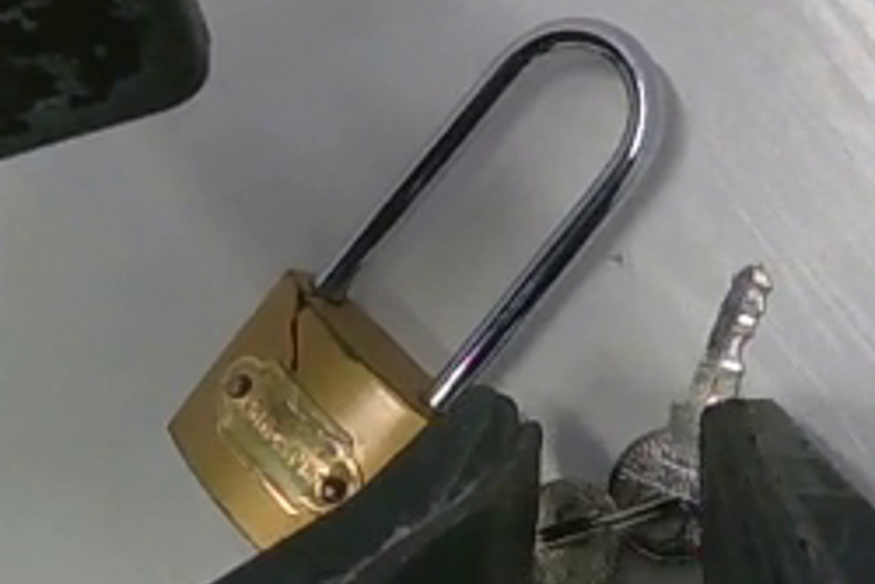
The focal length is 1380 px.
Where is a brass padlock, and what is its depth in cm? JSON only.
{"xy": [309, 400], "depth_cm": 16.1}
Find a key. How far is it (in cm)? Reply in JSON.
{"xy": [659, 466], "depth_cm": 15.4}
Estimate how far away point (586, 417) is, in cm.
15.9
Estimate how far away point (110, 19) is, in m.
0.088
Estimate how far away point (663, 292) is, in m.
0.158
